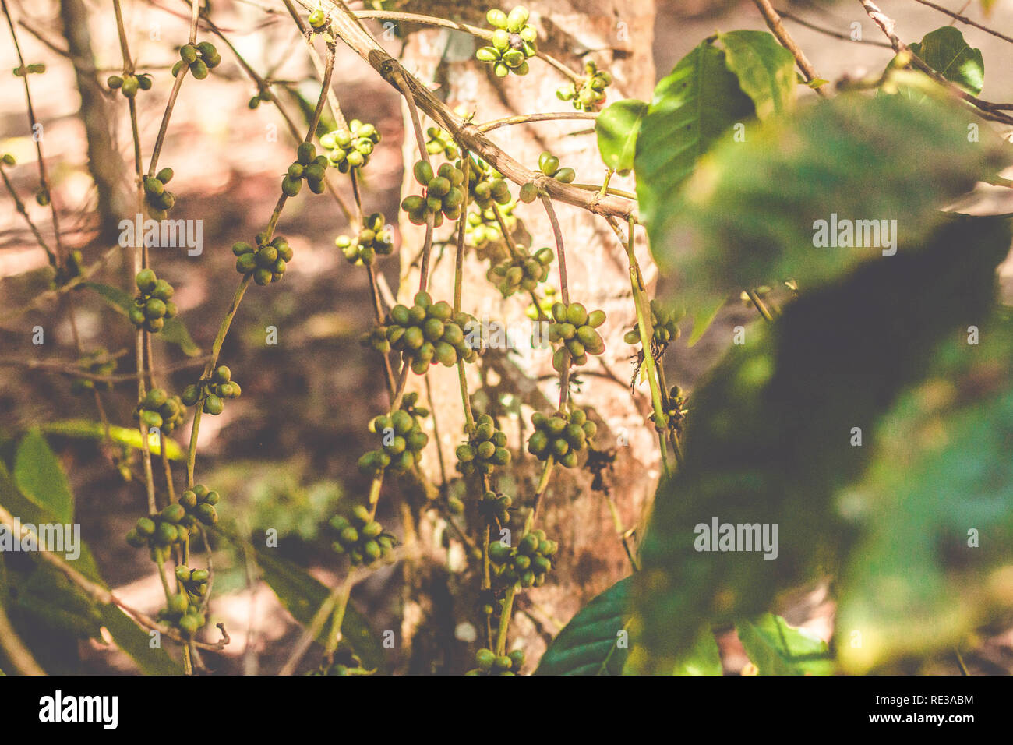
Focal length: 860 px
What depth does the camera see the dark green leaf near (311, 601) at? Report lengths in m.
It's about 0.571 m away.
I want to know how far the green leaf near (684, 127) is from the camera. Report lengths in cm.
Maybe 37.7 cm.
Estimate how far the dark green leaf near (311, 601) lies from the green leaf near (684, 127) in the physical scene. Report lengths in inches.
roughly 15.1 in
